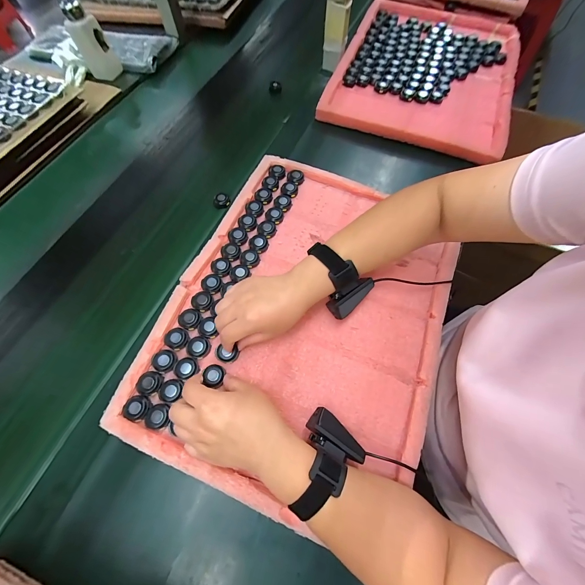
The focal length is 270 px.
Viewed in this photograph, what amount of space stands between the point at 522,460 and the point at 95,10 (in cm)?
143.6

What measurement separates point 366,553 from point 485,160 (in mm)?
654

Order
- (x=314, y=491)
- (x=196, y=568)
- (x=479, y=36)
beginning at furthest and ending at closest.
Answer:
(x=479, y=36) → (x=196, y=568) → (x=314, y=491)

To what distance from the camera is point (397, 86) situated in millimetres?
619

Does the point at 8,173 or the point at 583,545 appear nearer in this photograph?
the point at 583,545

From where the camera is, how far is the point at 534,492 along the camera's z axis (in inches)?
8.41

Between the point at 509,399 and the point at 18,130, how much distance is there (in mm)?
911

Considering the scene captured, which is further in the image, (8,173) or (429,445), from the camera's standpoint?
(8,173)

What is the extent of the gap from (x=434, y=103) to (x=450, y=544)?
763 mm

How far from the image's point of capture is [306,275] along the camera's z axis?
1.102 feet

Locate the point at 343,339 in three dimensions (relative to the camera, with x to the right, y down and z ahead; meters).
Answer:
(0.073, 0.068, 0.390)

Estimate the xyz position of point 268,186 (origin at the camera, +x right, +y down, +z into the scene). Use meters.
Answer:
(-0.043, -0.188, 0.486)

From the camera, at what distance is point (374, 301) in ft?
1.349

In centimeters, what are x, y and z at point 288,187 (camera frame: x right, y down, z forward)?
(-0.8, -18.8, 48.6)

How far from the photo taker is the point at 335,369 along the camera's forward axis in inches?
14.62

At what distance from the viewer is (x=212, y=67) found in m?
0.850

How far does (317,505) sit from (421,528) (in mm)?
100

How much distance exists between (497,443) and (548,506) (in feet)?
0.181

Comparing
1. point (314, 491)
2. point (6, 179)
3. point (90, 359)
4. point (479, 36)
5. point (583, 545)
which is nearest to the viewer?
point (583, 545)

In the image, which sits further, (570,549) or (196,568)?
(196,568)

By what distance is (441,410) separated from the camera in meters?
0.377

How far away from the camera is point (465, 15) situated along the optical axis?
0.756m

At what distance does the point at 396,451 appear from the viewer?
1.092ft
